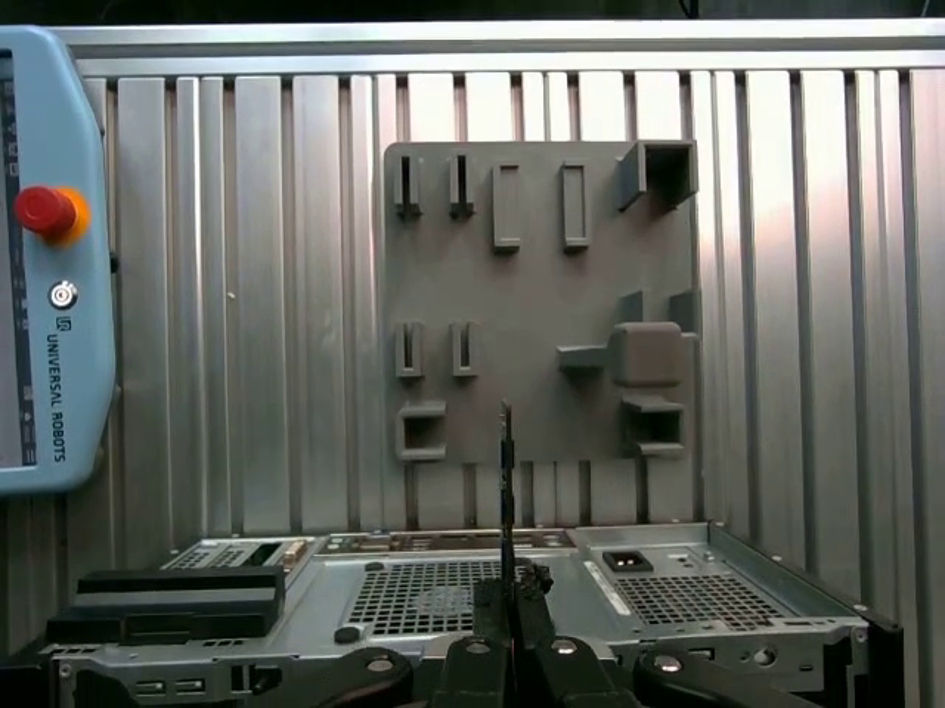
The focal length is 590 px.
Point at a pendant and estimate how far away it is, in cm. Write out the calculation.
Location: (45, 295)
Edge pixels: (57, 37), (57, 491)
Size in pixels = 491 - 37 = 454 px
Physical size ≈ 28.5 cm
Depth = focal length · physical size / size in pixels = 590 · 28.5 / 454 = 37.0 cm
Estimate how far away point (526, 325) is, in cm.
39.4
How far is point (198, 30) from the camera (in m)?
0.395
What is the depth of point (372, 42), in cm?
40.0
